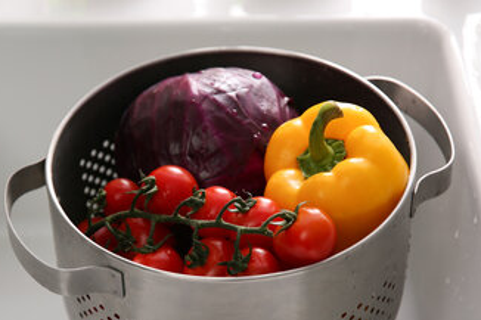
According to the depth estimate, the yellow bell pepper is ninety-four centimetres from the camera.
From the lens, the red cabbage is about one hundred two centimetres away.
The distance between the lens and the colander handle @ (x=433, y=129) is one hundred two centimetres.
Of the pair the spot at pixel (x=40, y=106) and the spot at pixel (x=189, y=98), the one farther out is the spot at pixel (x=40, y=106).
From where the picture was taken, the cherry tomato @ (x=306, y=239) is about ninety centimetres away.
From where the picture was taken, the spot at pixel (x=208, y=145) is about one hundred two centimetres away.
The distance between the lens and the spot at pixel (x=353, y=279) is ninety-one centimetres.
